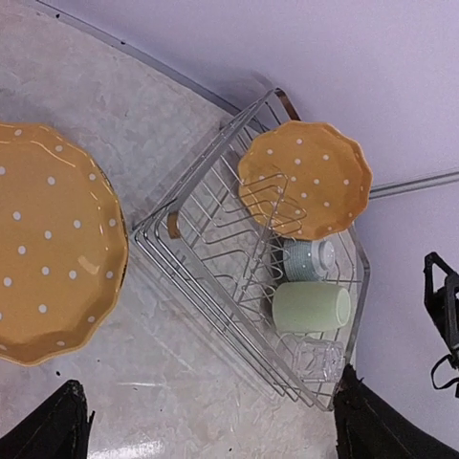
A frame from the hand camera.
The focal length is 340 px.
Operator: How far does the camera sit from the plate @ [18, 241] in cm? Use a full sentence.
Robot: The picture puts the plate @ [18, 241] at a depth of 24.1 centimetres.
Operator: How far does the camera sit from the pale green mug in cm? Use a full sentence.
Robot: The picture puts the pale green mug at a depth of 46.2 centimetres.
Operator: Do I correct left or right to get aligned with the plate @ [18, 241]? Use a full sentence.
Robot: Aligning the TCP with the plate @ [18, 241] requires a shift to the left.
